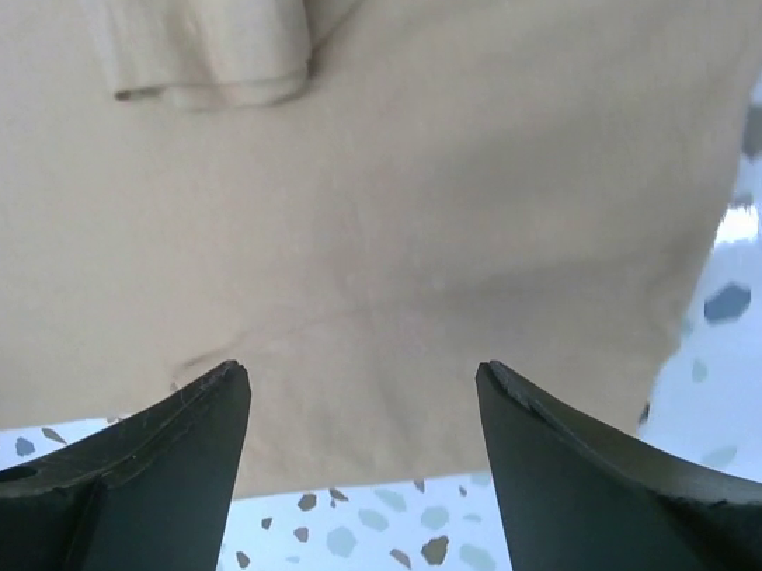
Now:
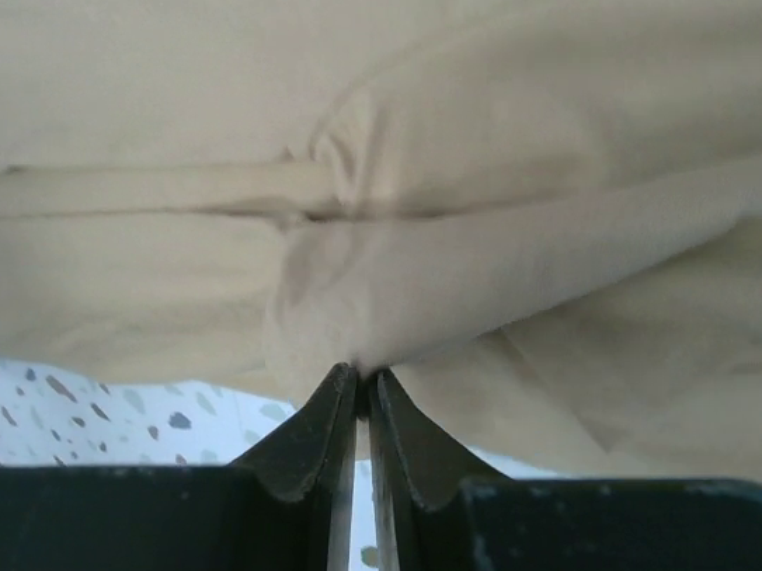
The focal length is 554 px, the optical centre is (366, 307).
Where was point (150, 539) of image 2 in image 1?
on the gripper
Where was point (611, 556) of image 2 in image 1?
on the gripper
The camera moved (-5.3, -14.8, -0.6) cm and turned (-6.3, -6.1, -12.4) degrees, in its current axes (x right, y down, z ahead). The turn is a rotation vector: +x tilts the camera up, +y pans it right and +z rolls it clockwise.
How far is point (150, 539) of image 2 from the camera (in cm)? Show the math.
In image 1: it moves with the camera, so can't triangulate
Estimated depth ≈ 3.1 cm
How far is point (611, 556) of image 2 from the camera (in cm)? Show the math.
In image 1: it moves with the camera, so can't triangulate
Estimated depth ≈ 3.0 cm
